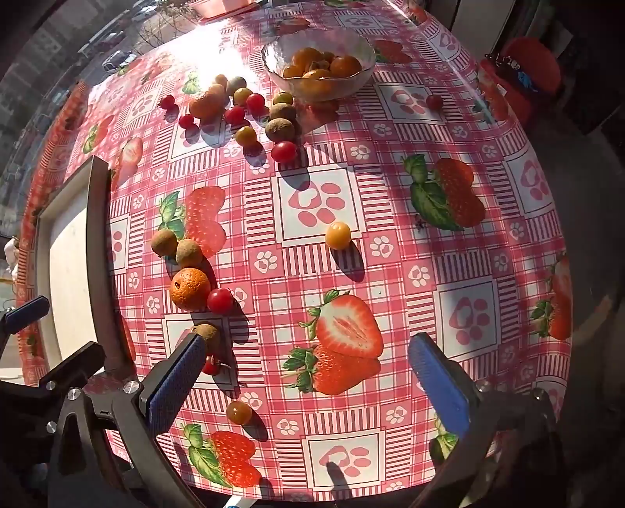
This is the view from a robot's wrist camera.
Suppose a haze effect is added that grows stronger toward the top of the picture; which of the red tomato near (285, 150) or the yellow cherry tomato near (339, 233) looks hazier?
the red tomato
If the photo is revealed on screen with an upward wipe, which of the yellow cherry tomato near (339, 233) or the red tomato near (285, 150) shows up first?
the yellow cherry tomato
